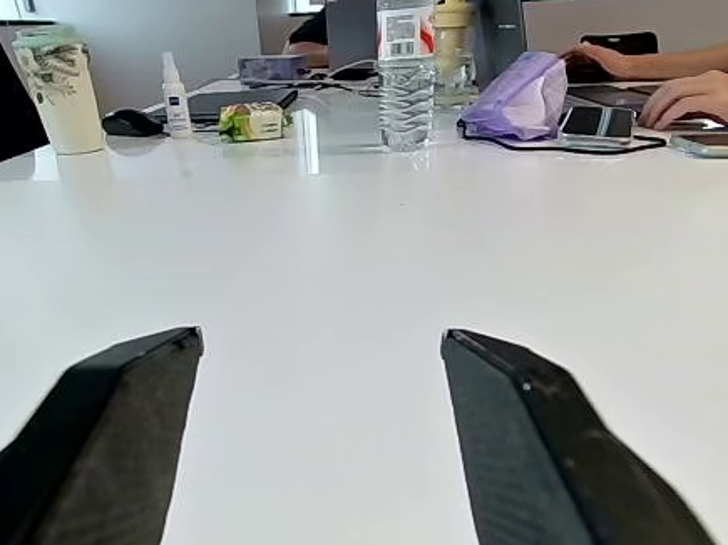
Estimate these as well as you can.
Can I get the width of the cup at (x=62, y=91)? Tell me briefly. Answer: Best guess: 2.9 in.
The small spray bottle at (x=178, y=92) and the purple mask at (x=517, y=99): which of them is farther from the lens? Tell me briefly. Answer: That would be the small spray bottle.
